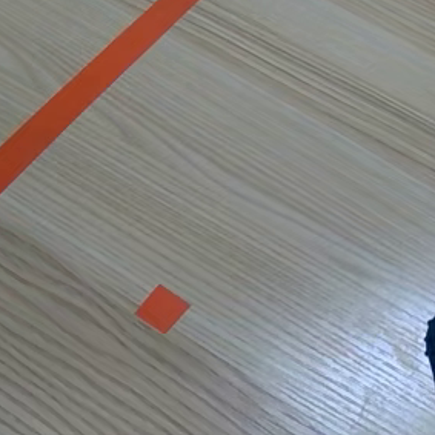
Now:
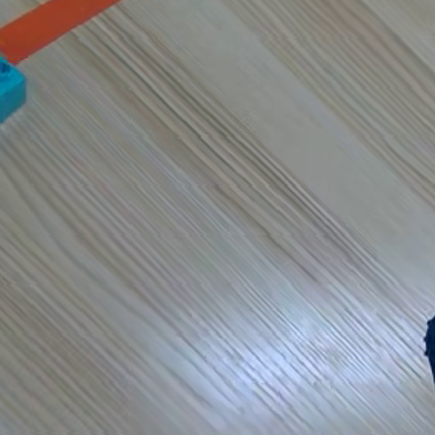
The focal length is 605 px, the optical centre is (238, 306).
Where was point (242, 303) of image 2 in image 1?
[372, 198]
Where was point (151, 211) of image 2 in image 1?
[277, 142]
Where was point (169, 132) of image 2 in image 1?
[274, 81]
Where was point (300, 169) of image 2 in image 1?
[389, 87]
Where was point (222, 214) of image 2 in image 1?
[335, 133]
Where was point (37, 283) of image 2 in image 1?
[202, 212]
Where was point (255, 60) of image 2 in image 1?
[326, 13]
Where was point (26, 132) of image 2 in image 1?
[162, 104]
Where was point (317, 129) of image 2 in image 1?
[393, 54]
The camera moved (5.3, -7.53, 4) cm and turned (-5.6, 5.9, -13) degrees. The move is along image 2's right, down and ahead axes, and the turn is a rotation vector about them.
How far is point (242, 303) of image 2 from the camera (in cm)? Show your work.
Match in image 1: (372, 198)
Lens distortion: small
With the camera's turn undone = (372, 198) rotated by (5.6, -5.9, 13) degrees = (338, 165)
Shift in y = 165 - 303 = -138 px
Pixels from centre = 165 - 306 = -141 px
Depth = (focal length * move down - pixels from centre * move ahead) / shift = (605 * (-7.53) - (-141) * 4) / (-138) = (-4555.65 - (-564)) / (-138) = -3991.65 / (-138) = 28.9 cm
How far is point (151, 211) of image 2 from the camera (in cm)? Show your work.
Match in image 1: (277, 142)
Lens distortion: small
With the camera's turn undone = (277, 142) rotated by (5.6, -5.9, 13) degrees = (259, 84)
Shift in y = 84 - 211 = -127 px
Pixels from centre = 84 - 306 = -222 px
Depth = (focal length * move down - pixels from centre * move ahead) / shift = (605 * (-7.53) - (-222) * 4) / (-127) = (-4555.65 - (-888)) / (-127) = -3667.65 / (-127) = 28.9 cm
